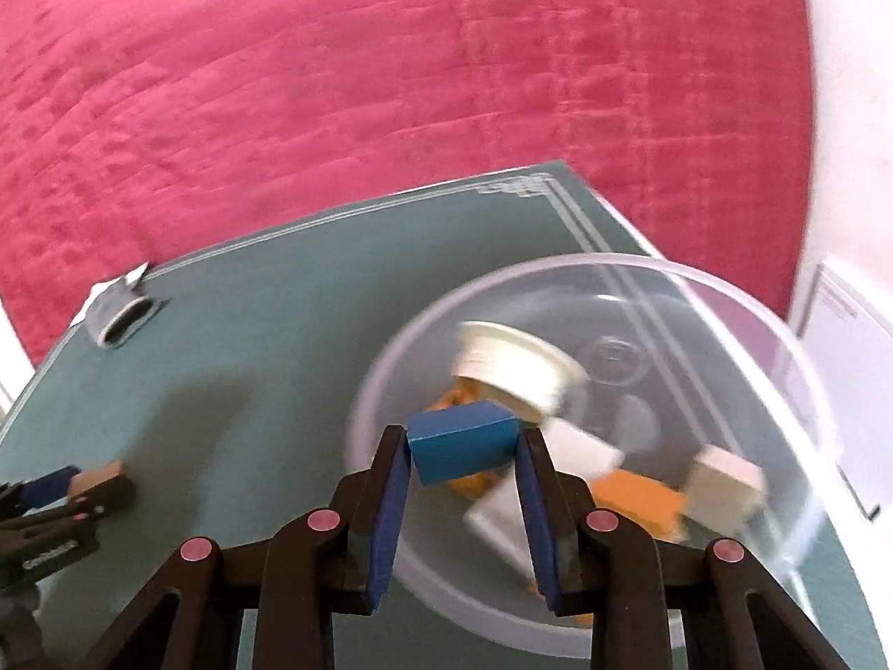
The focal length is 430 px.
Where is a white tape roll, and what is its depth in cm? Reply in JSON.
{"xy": [515, 367], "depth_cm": 17.9}
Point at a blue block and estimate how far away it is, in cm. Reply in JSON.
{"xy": [462, 442], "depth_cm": 11.5}
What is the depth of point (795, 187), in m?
0.554
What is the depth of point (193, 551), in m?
0.062
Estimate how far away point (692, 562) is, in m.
0.066
